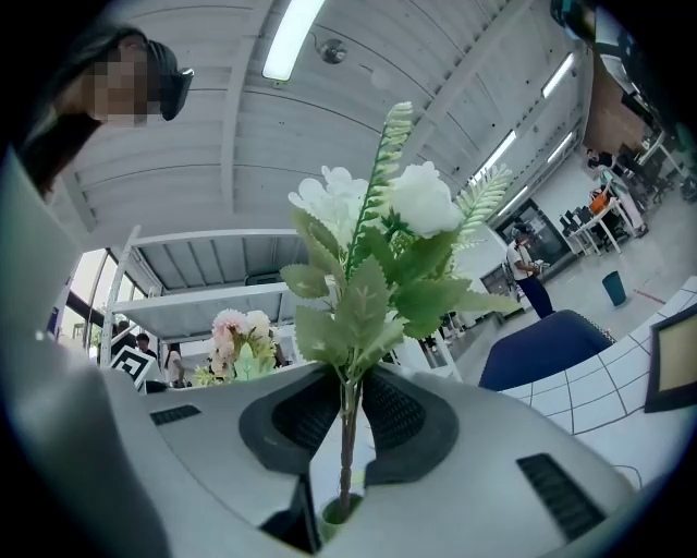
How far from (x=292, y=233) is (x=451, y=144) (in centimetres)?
269.6

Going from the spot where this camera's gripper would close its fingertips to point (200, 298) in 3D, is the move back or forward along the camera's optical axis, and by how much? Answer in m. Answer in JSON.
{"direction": "forward", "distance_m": 0.515}

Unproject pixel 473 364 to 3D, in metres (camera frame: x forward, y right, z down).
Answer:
(2.139, 1.992, 1.390)

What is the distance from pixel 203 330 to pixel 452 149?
3.742 meters

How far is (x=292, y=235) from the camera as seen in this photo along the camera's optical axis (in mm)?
1114

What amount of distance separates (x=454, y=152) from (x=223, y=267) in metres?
3.420

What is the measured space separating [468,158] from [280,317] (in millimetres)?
3701

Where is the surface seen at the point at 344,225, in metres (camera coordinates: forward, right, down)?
(0.106, -0.004, -0.036)

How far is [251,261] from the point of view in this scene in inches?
46.70

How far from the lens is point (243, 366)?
188mm

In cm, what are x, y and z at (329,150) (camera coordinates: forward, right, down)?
(158.8, -24.8, -147.0)

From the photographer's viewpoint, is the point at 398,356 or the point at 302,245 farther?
the point at 398,356

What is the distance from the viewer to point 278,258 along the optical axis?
1301 mm

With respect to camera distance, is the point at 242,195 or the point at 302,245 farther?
the point at 242,195

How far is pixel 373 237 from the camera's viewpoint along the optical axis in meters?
0.097

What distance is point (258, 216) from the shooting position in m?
1.880

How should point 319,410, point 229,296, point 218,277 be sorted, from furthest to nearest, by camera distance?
point 218,277 → point 229,296 → point 319,410

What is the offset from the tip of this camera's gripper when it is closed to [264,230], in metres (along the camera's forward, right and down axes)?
(0.896, -0.577, -0.382)

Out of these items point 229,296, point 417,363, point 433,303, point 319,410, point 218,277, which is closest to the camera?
point 319,410

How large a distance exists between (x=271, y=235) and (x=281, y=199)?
1156mm

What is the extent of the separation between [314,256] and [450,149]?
3137 mm

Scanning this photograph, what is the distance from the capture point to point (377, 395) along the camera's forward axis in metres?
0.082

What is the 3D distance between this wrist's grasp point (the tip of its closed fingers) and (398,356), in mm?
1759

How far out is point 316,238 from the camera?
4.11 inches

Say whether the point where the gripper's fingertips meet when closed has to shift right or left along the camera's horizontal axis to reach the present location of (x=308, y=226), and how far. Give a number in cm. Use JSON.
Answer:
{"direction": "left", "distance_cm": 2.1}

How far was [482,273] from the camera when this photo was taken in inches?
146.07

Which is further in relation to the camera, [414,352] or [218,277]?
[414,352]
